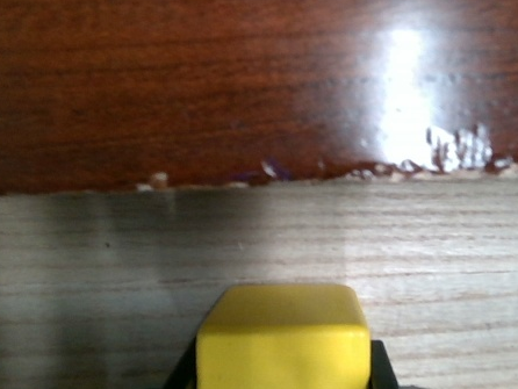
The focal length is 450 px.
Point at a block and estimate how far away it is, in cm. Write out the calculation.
Position in the image: (283, 350)
Opposite edges: (198, 380), (367, 380)
Apparent span = 367 - 198 = 169 px
True span: about 4.9 cm
Depth = focal length * true span / apparent span = 450 * 4.9 / 169 = 13.0 cm
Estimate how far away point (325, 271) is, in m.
0.18
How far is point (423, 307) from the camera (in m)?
0.19
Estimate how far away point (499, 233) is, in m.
0.19
